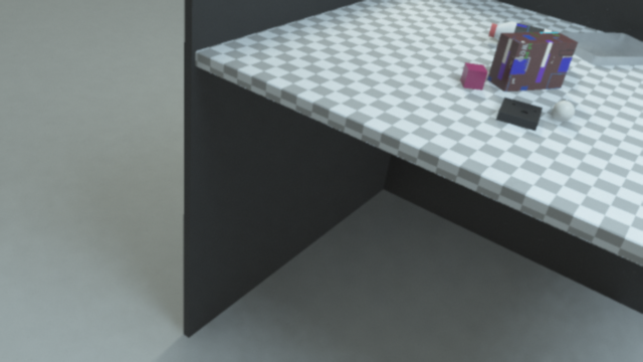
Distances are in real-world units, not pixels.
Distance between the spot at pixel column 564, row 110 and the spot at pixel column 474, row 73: 17 centimeters
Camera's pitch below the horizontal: 32°
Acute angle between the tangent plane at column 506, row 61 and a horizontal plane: 90°
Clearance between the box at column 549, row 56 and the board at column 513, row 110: 6 centimeters
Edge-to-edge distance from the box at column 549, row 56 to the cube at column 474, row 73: 3 centimeters
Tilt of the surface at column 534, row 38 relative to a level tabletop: 2°
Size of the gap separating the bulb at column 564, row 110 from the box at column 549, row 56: 9 centimeters
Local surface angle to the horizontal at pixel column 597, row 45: 0°
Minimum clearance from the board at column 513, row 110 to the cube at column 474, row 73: 6 centimeters
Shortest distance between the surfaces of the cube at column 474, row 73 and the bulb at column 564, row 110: 13 centimeters
